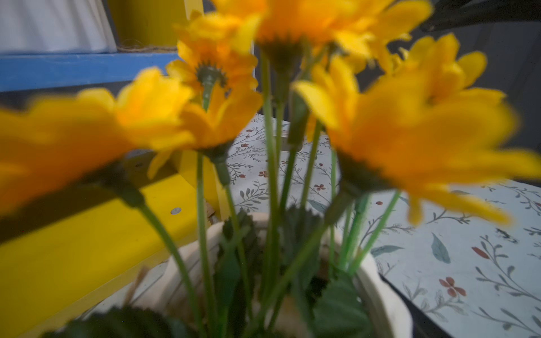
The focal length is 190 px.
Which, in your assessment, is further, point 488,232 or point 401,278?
point 488,232

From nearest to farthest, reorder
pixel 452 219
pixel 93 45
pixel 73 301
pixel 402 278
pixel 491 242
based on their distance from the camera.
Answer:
1. pixel 93 45
2. pixel 73 301
3. pixel 402 278
4. pixel 491 242
5. pixel 452 219

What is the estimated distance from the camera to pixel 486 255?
0.545ft

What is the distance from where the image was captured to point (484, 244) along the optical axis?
0.573 feet

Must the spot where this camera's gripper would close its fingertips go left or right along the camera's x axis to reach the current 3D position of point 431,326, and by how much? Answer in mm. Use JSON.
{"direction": "right", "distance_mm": 51}

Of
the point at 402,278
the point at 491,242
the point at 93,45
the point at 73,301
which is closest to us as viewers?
the point at 93,45

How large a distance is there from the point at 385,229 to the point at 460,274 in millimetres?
58

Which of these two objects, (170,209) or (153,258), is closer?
(153,258)

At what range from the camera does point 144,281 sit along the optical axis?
0.474ft

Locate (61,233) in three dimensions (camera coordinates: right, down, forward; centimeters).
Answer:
(-19.4, 5.6, 17.5)

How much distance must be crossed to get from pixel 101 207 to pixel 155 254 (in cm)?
10.1

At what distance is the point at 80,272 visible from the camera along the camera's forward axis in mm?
142

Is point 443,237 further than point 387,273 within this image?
Yes

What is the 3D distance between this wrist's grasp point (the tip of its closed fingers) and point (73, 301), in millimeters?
137

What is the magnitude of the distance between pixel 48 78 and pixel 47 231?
16.8cm

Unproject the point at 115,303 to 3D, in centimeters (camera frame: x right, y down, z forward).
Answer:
(-10.8, 8.8, 13.1)

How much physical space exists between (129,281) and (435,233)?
0.898 feet

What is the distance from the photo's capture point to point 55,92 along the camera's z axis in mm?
98

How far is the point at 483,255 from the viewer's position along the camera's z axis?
0.165 meters

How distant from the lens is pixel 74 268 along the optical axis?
0.145 metres

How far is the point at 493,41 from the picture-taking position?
0.265m

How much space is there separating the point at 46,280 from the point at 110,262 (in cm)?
4.0

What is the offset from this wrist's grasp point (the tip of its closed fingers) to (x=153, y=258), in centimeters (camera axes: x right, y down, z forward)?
(-9.7, 1.9, 6.1)

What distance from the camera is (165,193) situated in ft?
0.723

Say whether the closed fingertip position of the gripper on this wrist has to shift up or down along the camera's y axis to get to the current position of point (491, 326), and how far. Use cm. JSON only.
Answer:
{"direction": "down", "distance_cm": 4.6}

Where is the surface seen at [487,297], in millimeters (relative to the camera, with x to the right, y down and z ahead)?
(159, 88, 138)

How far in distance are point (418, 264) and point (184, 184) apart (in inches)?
9.84
